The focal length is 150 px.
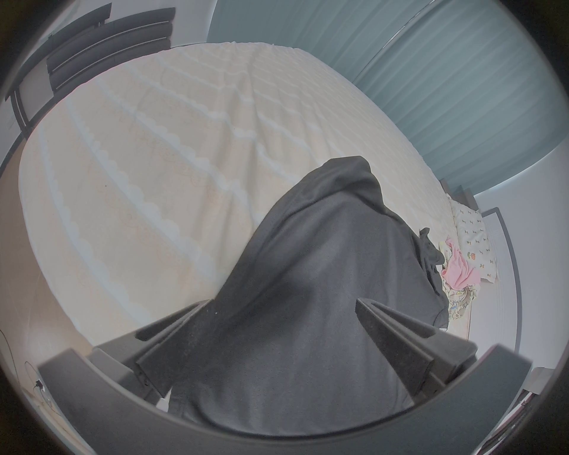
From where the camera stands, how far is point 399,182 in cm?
38.7

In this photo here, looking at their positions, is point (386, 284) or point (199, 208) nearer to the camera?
point (199, 208)

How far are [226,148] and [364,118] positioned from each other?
57.8 cm

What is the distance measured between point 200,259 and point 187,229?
0.104ft

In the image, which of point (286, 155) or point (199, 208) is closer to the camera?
point (199, 208)

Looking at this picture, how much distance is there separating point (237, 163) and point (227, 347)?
19.3 centimetres

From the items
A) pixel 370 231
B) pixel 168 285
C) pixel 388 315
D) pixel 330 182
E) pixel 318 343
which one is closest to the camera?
pixel 388 315

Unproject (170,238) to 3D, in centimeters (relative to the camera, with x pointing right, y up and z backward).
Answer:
(-10.6, -1.0, -12.3)

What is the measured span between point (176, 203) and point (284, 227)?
118mm

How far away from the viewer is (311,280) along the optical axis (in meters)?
0.164

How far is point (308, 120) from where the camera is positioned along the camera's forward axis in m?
0.277

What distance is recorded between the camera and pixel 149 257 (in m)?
0.110

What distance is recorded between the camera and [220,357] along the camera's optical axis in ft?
0.337

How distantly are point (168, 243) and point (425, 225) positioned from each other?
0.636 meters

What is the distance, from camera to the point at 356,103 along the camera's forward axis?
1.717 ft

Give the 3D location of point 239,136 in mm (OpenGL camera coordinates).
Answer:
(-61, 124, -187)

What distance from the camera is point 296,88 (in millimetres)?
325

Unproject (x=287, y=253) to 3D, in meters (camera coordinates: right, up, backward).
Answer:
(0.003, -0.028, -0.164)

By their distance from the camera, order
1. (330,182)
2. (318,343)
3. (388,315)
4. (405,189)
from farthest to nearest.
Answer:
(405,189)
(330,182)
(318,343)
(388,315)

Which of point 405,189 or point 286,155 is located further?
point 405,189

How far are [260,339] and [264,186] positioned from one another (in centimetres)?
16.5

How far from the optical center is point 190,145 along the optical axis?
6.18 inches

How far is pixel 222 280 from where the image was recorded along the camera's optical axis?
0.132 meters
